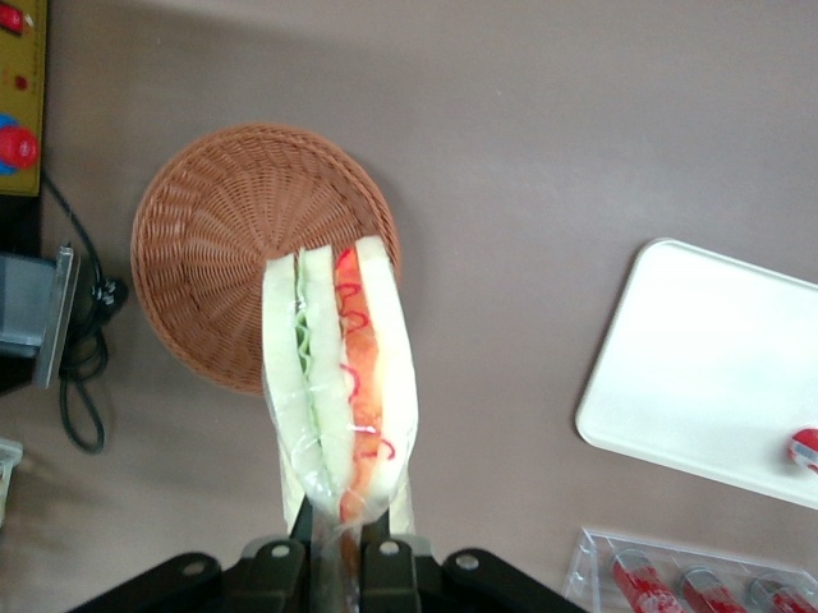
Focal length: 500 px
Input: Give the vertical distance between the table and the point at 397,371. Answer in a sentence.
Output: Relative to the table, the height of the point at 397,371 is 44 cm.
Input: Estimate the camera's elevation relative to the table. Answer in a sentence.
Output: The lens's height over the table is 58 cm.
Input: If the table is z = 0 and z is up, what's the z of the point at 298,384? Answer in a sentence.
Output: Measured up from the table, the point at 298,384 is at 44 cm.
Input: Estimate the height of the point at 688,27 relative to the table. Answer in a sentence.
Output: The point at 688,27 is 0 cm above the table.
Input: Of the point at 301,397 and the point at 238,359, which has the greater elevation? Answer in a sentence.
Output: Of the point at 301,397 and the point at 238,359, the point at 301,397 is higher.
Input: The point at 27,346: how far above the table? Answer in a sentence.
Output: Measured up from the table, the point at 27,346 is at 6 cm.
